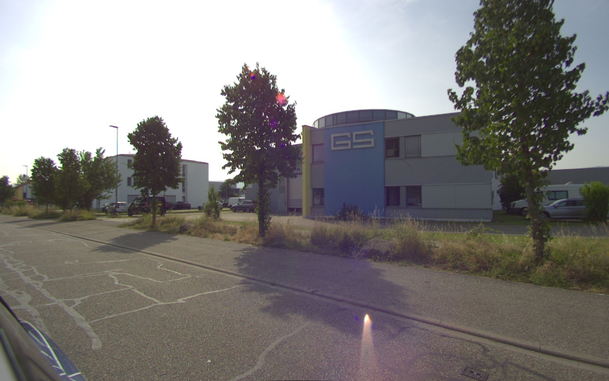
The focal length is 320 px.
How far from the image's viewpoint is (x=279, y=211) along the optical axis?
38.6 m

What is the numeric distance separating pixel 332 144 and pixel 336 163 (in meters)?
1.38

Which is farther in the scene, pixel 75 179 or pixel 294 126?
pixel 75 179

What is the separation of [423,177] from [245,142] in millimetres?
14565

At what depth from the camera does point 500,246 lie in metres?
7.13

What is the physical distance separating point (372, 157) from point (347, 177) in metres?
2.31

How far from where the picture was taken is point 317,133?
80.7 feet

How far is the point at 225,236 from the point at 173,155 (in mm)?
6362

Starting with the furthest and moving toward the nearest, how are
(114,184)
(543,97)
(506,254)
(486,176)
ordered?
(114,184) > (486,176) > (506,254) > (543,97)

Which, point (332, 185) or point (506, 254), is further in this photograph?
point (332, 185)

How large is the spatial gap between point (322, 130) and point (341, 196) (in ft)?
17.0

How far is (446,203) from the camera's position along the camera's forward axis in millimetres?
20420

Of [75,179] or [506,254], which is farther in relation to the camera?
[75,179]

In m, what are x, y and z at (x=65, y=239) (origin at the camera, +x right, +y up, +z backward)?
(-10.33, -2.15, -13.97)

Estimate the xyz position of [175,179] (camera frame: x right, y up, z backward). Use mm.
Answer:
(-6361, 492, -16161)

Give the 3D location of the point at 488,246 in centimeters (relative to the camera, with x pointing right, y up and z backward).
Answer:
(430, -125, -718)

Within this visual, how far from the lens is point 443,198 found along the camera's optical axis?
20487 millimetres

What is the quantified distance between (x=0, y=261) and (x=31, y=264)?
119 centimetres

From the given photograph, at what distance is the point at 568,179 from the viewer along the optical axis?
65220 mm

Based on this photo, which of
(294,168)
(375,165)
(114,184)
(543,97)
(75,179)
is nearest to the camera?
(543,97)

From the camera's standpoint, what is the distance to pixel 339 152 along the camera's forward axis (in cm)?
2357

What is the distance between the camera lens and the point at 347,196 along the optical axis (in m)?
23.3

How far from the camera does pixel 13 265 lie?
7528 millimetres
